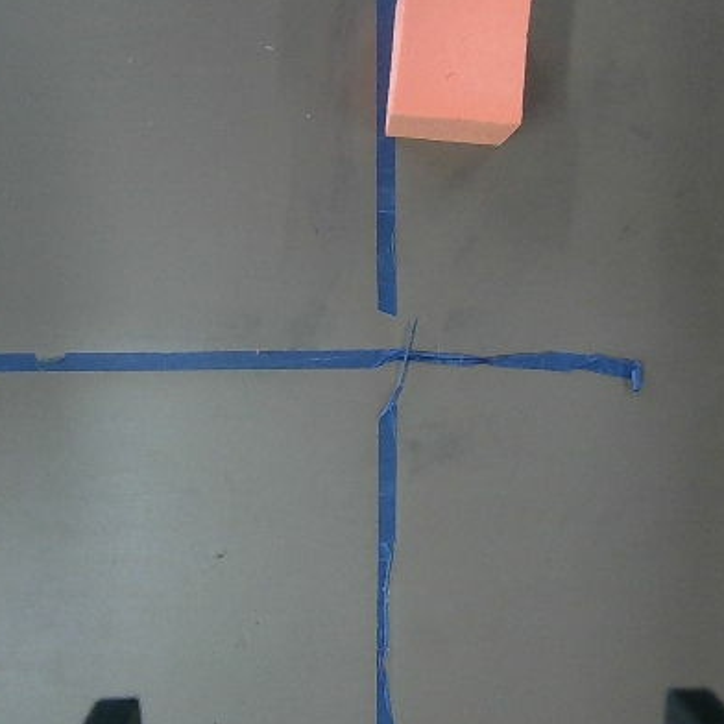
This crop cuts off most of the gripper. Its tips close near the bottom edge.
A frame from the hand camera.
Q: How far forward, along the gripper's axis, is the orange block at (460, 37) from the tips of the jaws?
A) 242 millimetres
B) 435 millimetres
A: A
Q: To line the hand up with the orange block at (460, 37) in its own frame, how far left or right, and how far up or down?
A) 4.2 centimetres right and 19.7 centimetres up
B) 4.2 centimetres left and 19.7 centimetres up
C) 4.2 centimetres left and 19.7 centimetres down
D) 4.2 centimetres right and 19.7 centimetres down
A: A
